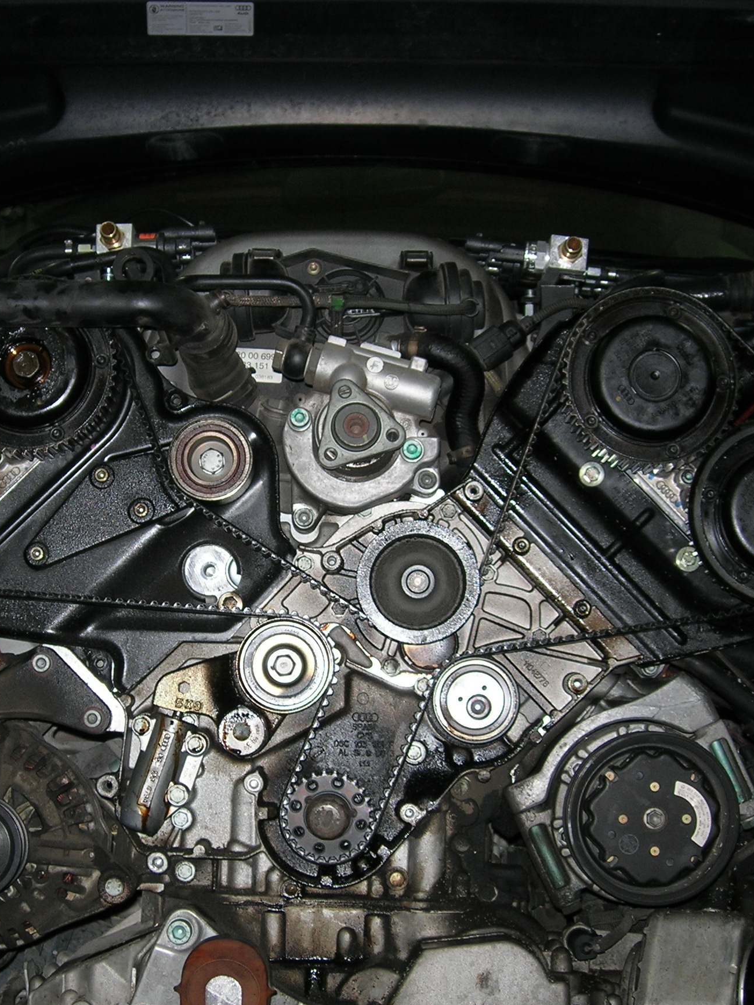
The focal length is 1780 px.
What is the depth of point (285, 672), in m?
1.214
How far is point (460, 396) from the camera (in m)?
1.246
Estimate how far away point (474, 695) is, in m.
1.218
